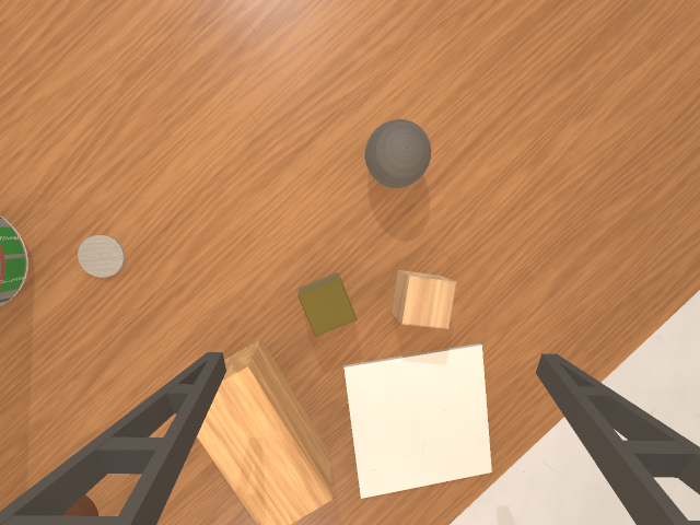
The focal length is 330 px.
- TCP lateral offset to the tile located at (419,419): right 3.0 cm
- the tile located at (419,419) above/below tool axis (wrist cam): down 9.1 cm
- horizontal and vertical end effector correction for the block located at (266,441): left 4.8 cm, down 6.1 cm
- the ball lateral offset from the fingertips: right 1.1 cm
- the block located at (326,304) left-right relation to gripper: left
- the block located at (423,300) side relative to gripper (left/right): right
